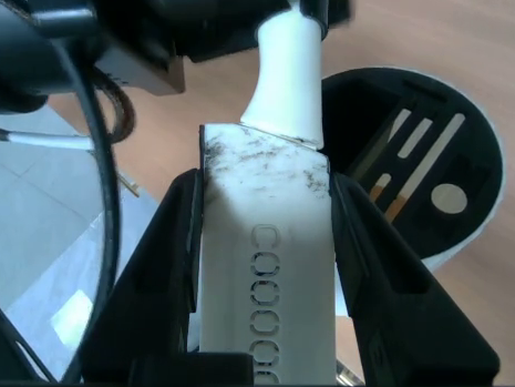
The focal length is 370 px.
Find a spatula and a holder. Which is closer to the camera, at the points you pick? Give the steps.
Spatula: pixel (286, 70), depth ≈ 13.1 cm
Holder: pixel (362, 99), depth ≈ 25.6 cm
Compare the depths: 13.1 < 25.6
Closer to the camera: spatula
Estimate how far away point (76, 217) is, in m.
1.31
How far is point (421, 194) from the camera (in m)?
0.22
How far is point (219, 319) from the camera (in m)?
0.12
